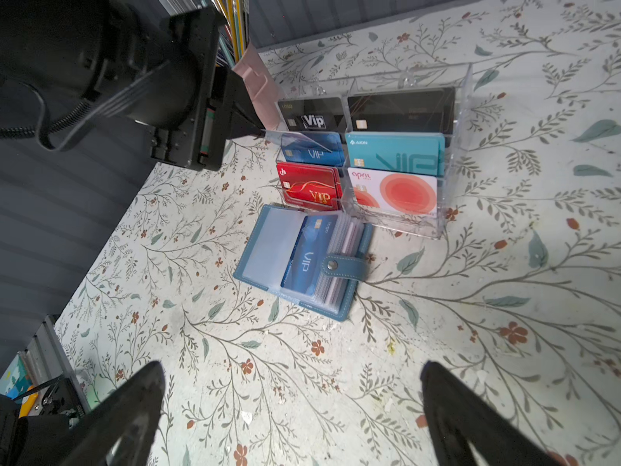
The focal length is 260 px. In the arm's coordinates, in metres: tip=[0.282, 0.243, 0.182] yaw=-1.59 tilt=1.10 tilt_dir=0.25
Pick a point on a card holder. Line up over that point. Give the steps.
Card holder: pixel (257, 249)
Where the gripper would land: (384, 392)
Gap right in the picture ≈ -0.130 m
Gap up in the picture ≈ 0.151 m
Picture right, in the arm's axes = (cos(yaw), sin(yaw)) = (cos(-1.59), sin(-1.59)) = (-0.019, -1.000)
Picture up, in the arm's axes = (-sin(yaw), cos(yaw)) = (1.000, -0.019)
Move = gap right × picture right + gap up × picture up = -0.130 × (-0.019, -1.000) + 0.151 × (1.000, -0.019) = (0.153, 0.127) m
Goal = tip + move = (0.282, 0.243) + (0.153, 0.127) = (0.435, 0.370) m
Distance to move = √(0.153² + 0.127²) = 0.199 m
Lined up to begin with (within 0.02 m)? 0.199 ≥ 0.02, so no
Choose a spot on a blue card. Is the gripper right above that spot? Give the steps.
Blue card: pixel (312, 154)
Where the gripper would land: (384, 392)
Gap right in the picture ≈ -0.031 m
Gap up in the picture ≈ 0.227 m
Picture right, in the arm's axes = (cos(yaw), sin(yaw)) = (cos(-1.59), sin(-1.59)) = (-0.019, -1.000)
Picture up, in the arm's axes = (-sin(yaw), cos(yaw)) = (1.000, -0.019)
Move = gap right × picture right + gap up × picture up = -0.031 × (-0.019, -1.000) + 0.227 × (1.000, -0.019) = (0.228, 0.027) m
Goal = tip + move = (0.282, 0.243) + (0.228, 0.027) = (0.510, 0.270) m
Distance to move = √(0.228² + 0.027²) = 0.230 m
Lined up (within 0.02 m)? 0.230 ≥ 0.02, so no
